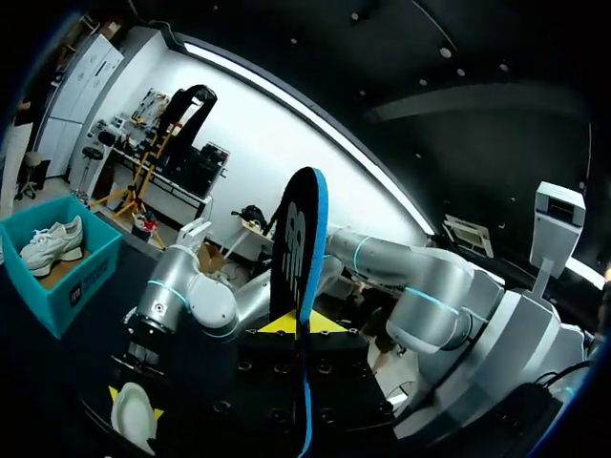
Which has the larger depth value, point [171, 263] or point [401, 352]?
point [401, 352]
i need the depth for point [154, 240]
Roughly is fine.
6 feet
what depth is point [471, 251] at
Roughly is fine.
10 feet
